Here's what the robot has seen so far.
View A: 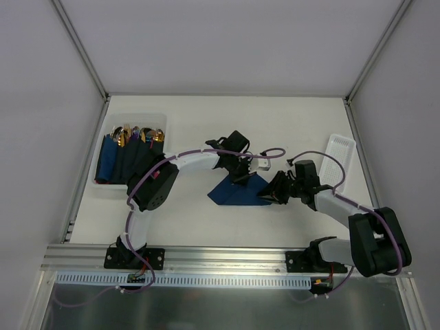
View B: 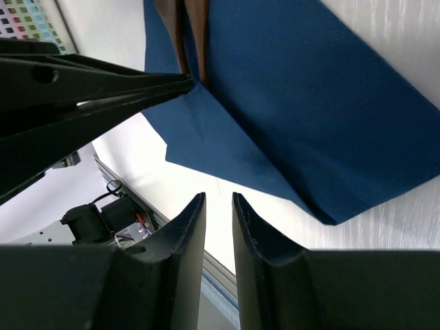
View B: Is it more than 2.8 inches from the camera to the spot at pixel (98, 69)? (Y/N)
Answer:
Y
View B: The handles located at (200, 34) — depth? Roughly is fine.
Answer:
6 inches
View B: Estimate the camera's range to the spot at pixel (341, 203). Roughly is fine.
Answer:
6 inches
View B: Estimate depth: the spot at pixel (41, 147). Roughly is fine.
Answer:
4 inches
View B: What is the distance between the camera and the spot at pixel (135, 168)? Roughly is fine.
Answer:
18 inches
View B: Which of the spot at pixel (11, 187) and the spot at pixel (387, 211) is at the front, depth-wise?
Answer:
The spot at pixel (11, 187)
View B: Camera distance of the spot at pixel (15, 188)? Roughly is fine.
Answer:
4 inches
